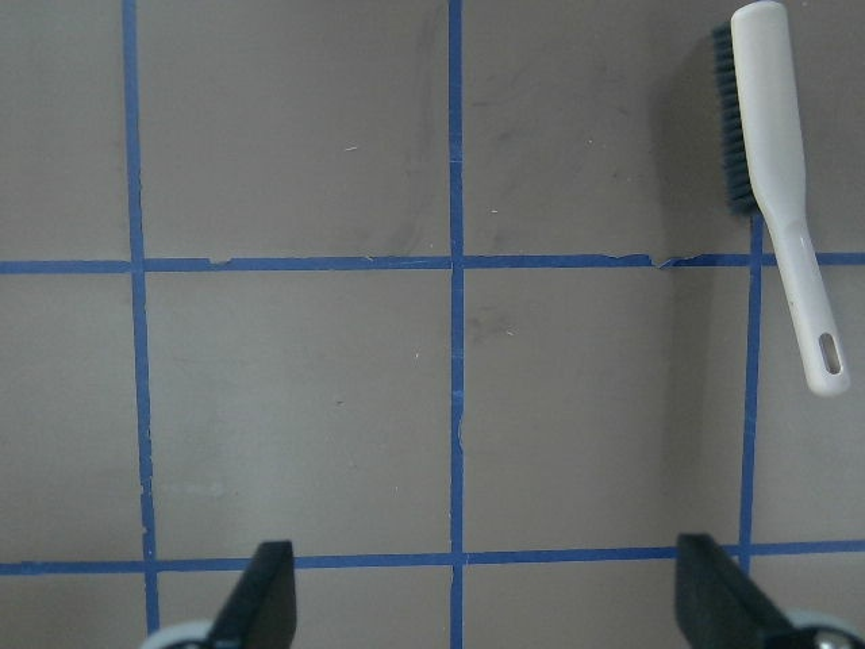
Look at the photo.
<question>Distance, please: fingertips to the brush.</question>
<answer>About 39.4 cm straight-line.</answer>
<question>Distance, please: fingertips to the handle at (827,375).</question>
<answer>About 35.8 cm straight-line.</answer>
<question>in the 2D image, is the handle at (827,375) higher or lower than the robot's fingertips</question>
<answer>In the 2D image, the handle at (827,375) appears higher than the robot's fingertips.</answer>
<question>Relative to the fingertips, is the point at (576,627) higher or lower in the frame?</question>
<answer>The point at (576,627) is lower in the frame.</answer>
